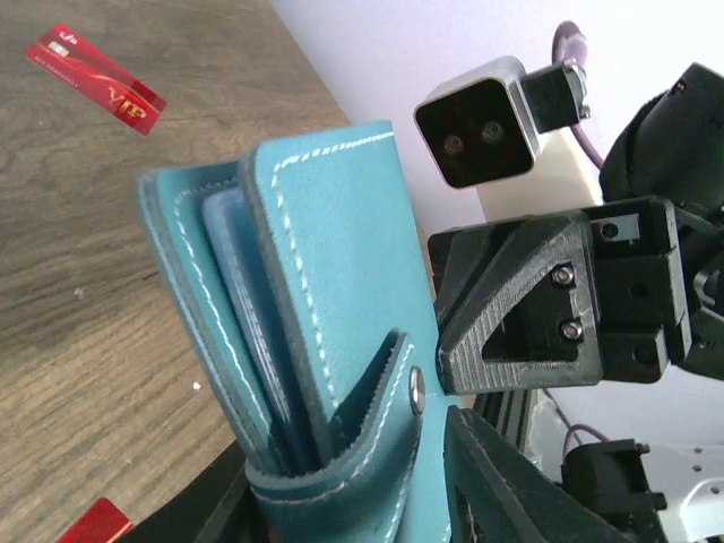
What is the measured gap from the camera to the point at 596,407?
70.9 centimetres

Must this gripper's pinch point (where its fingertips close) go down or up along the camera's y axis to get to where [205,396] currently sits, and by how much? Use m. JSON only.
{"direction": "down", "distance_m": 0.041}

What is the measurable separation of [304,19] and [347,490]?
0.735m

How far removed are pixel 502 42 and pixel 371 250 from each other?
23.42 inches

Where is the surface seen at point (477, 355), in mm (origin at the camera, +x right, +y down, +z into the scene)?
(34, 25, 136)

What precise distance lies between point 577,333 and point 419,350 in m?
0.080

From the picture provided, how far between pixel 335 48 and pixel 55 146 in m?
0.484

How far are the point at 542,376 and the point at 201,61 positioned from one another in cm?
43.4

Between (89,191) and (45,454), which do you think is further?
(89,191)

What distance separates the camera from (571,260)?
0.159 metres

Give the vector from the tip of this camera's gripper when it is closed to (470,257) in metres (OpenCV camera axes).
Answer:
(0.039, -0.042, 0.075)

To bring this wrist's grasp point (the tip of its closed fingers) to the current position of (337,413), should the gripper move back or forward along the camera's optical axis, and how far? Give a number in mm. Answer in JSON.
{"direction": "back", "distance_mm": 26}

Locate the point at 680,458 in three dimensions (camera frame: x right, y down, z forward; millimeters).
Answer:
(263, 154, 367)

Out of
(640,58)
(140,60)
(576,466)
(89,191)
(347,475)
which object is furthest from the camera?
(640,58)

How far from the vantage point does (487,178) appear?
192 mm

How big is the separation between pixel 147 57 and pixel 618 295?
1.325ft

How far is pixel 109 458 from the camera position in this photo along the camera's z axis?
22.2cm

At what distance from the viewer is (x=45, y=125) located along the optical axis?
27.8 centimetres

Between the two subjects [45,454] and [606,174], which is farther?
[606,174]

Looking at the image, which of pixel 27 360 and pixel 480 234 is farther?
pixel 27 360

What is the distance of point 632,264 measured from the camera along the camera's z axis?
162 millimetres

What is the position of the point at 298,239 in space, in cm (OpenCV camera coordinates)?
(-1.0, -0.5, 6.4)

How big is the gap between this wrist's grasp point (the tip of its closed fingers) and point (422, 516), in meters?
0.025

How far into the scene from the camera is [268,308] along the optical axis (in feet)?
0.205

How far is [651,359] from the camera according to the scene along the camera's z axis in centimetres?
16.0

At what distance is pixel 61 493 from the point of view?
20.1 centimetres

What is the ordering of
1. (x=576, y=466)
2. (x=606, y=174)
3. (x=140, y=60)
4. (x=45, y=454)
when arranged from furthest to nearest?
1. (x=576, y=466)
2. (x=140, y=60)
3. (x=606, y=174)
4. (x=45, y=454)
